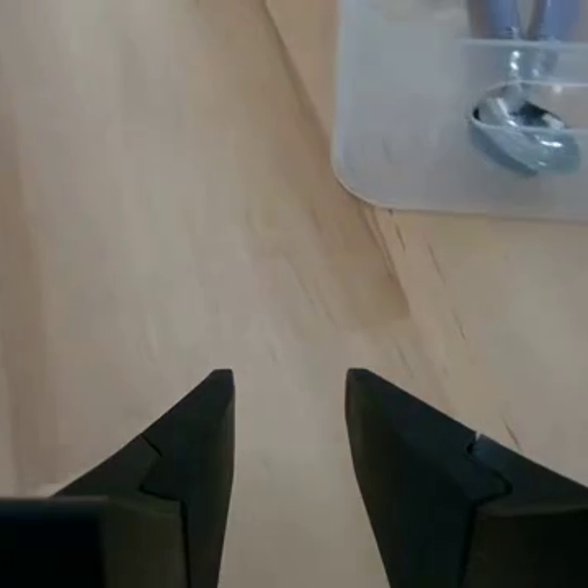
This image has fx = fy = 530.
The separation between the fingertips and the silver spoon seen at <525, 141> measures 0.13 metres.
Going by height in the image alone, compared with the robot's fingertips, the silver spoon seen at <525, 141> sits higher.
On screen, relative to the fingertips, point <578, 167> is higher.
